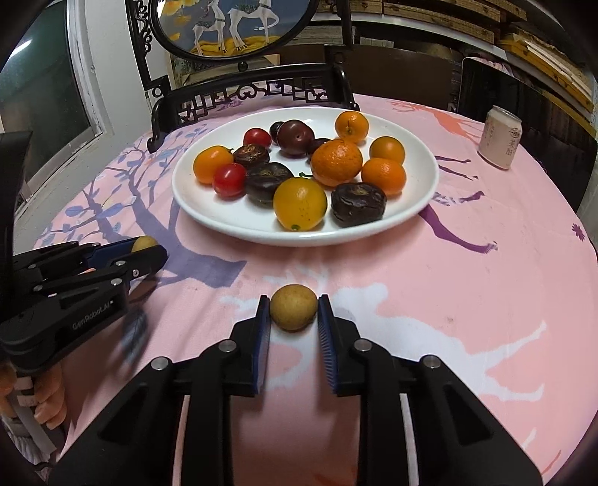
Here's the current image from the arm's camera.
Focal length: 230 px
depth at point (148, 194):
24cm
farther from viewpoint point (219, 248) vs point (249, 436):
point (219, 248)
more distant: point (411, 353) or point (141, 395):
point (411, 353)
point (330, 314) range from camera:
10cm
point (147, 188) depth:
25cm
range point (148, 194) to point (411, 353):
30cm
